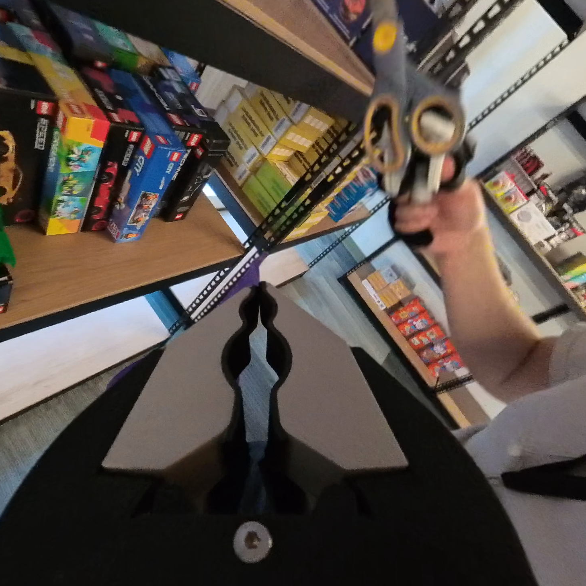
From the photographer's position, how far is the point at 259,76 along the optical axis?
16.37 inches

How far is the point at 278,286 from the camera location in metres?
2.125

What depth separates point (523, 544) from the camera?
24.2cm

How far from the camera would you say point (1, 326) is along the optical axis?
1.516 ft

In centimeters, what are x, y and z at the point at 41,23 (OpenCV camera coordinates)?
(-41.9, -44.0, 52.9)

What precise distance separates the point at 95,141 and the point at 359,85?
0.457 m

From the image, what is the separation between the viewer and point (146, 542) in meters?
0.045

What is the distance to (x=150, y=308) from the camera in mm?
1330

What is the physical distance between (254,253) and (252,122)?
0.433 meters

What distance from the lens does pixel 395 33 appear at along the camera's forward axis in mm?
257

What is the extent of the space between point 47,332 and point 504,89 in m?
3.208

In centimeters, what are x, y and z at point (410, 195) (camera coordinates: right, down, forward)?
(12.7, -10.5, 38.8)

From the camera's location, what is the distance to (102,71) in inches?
22.27

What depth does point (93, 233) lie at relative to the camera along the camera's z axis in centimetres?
67.2

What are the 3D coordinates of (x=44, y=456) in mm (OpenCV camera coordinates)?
(-52, 34, 60)

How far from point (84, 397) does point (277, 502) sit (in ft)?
3.467

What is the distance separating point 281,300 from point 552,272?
259.0cm
